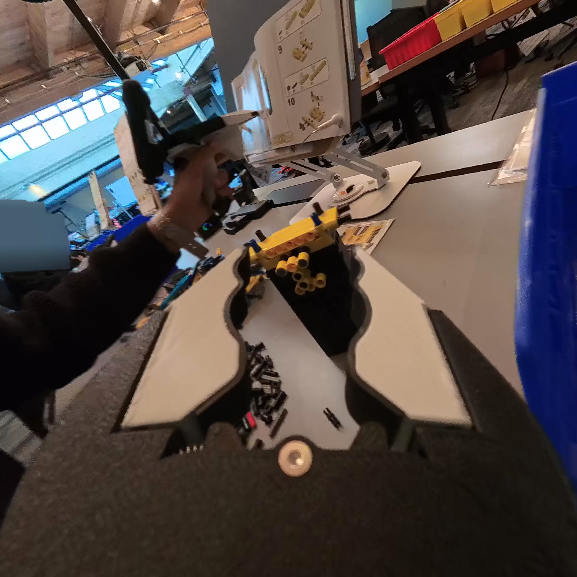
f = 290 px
**I want to know how far point (415,367) is from the camera. Give it in inches. Roughly is fine.**
3 inches.

**camera to point (334,11) distance pls
Give it in inches. Roughly is fine.**
10 inches.

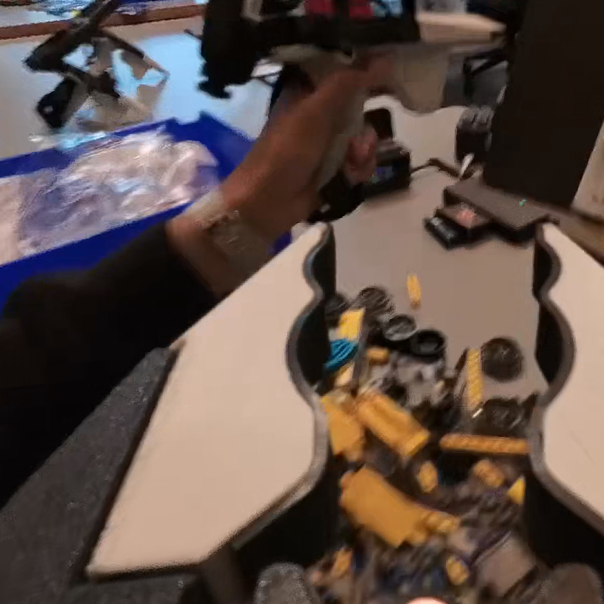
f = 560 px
**I want to know how far point (65,72) is from the camera. Give it in inches. Roughly is fine.**
42 inches.

**camera to point (243,548) distance pls
Give it in inches. Roughly is fine.**
3 inches.

